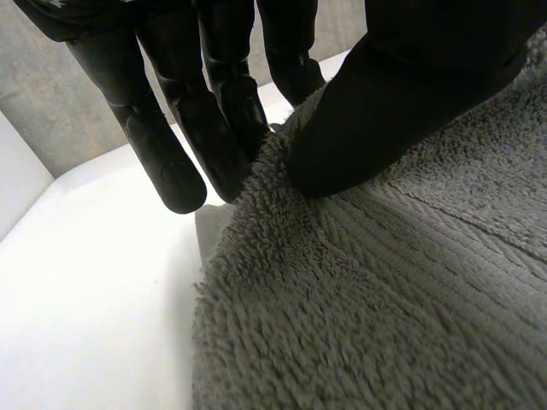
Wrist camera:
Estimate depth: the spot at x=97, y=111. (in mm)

About 557 mm from the camera.

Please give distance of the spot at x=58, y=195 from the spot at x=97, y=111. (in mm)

roughly 164 mm

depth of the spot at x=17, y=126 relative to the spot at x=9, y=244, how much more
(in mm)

The gap is 151 mm.

